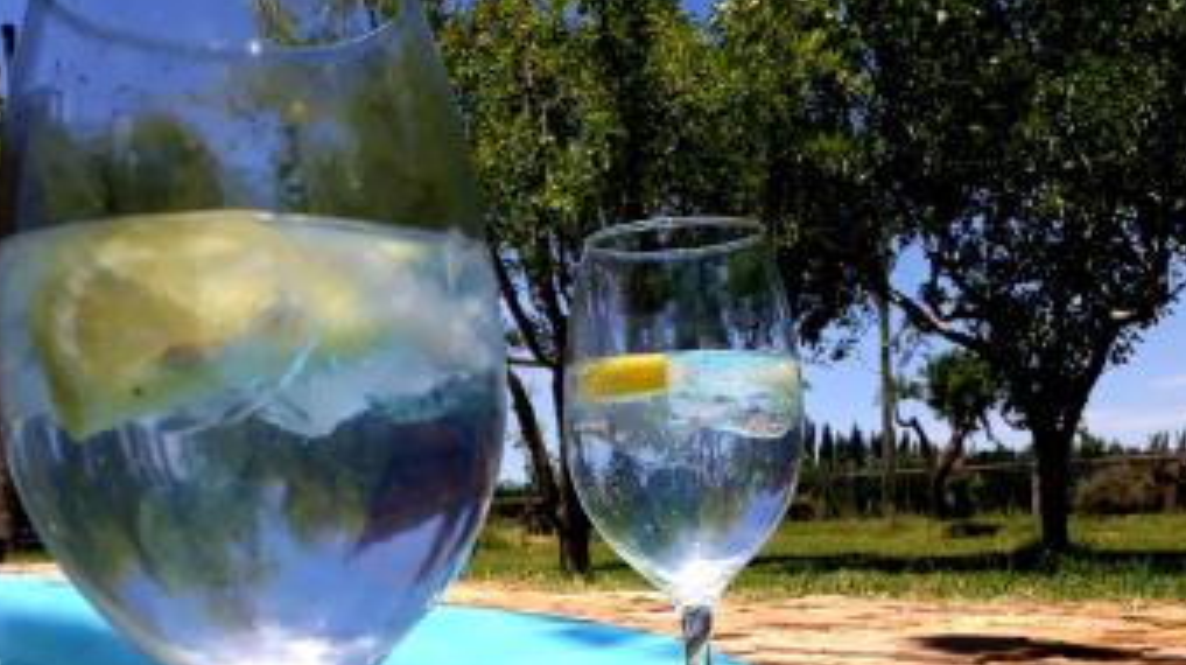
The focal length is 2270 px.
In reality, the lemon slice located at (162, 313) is 4.5 centimetres wide.
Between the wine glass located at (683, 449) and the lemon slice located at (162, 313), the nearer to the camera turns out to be the lemon slice.
